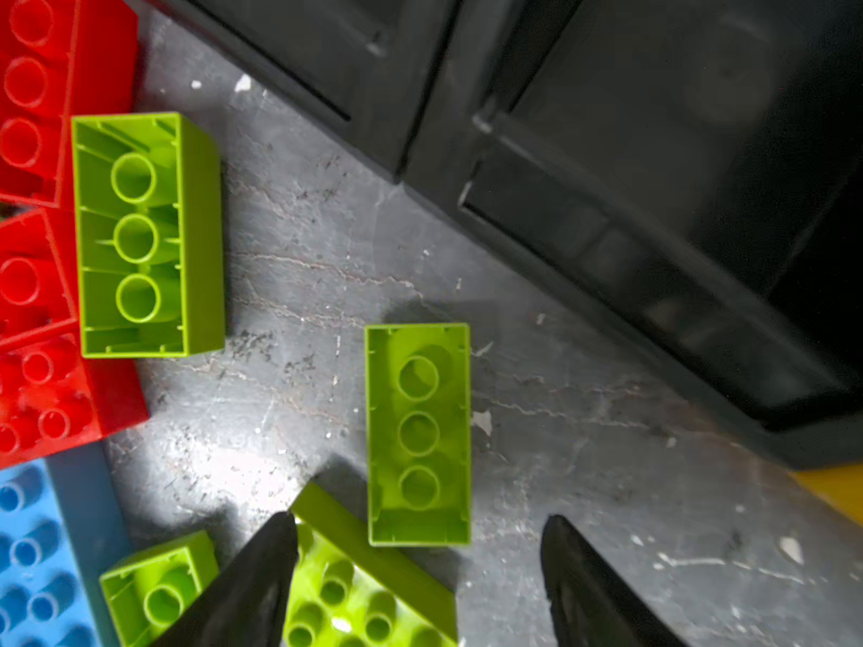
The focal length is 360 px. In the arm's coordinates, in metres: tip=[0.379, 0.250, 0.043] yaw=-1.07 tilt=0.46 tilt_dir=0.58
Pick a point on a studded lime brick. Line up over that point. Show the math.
Studded lime brick: at (367, 593)
Spot straight below the gripper: (420, 493)
Gap right in the image ≈ -0.016 m
Gap up in the image ≈ -0.027 m
Image right, in the arm's axes = (cos(yaw), sin(yaw)) = (cos(-1.07), sin(-1.07)) = (0.480, -0.877)
Image up, in the arm's axes = (-sin(yaw), cos(yaw)) = (0.877, 0.480)
Move = gap right × image right + gap up × image up = -0.016 × (0.480, -0.877) + (-0.027) × (0.877, 0.480) = (-0.031, 0.001) m
New position = tip + move = (0.379, 0.250) + (-0.031, 0.001) = (0.348, 0.251) m
Distance to move = √((-0.031)² + 0.001²) = 0.031 m
Lined up to begin with (within 0.02 m)? 0.031 ≥ 0.02, so no
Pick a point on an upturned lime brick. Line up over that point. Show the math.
Upturned lime brick: at (418, 432)
Spot straight below the gripper: (420, 493)
Gap right in the image ≈ 0.000 m
Gap up in the image ≈ 0.018 m
Image right, in the arm's axes = (cos(yaw), sin(yaw)) = (cos(-1.07), sin(-1.07)) = (0.480, -0.877)
Image up, in the arm's axes = (-sin(yaw), cos(yaw)) = (0.877, 0.480)
Move = gap right × image right + gap up × image up = 0.000 × (0.480, -0.877) + 0.018 × (0.877, 0.480) = (0.016, 0.009) m
New position = tip + move = (0.379, 0.250) + (0.016, 0.009) = (0.395, 0.259) m
Distance to move = √(0.016² + 0.009²) = 0.018 m
Lined up to begin with (within 0.02 m)? 0.018 < 0.02, so yes
